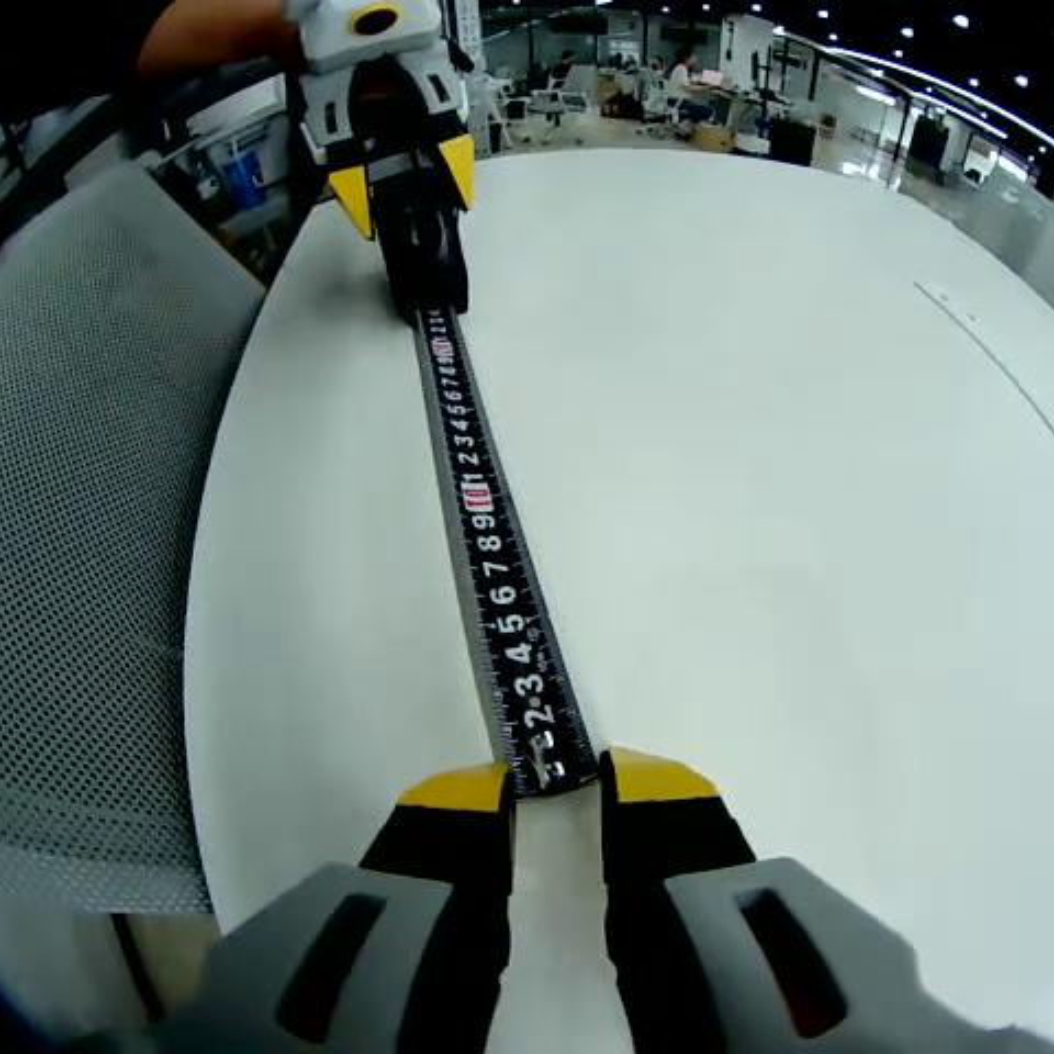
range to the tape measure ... 13.5 cm.
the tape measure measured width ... 2.6 cm.
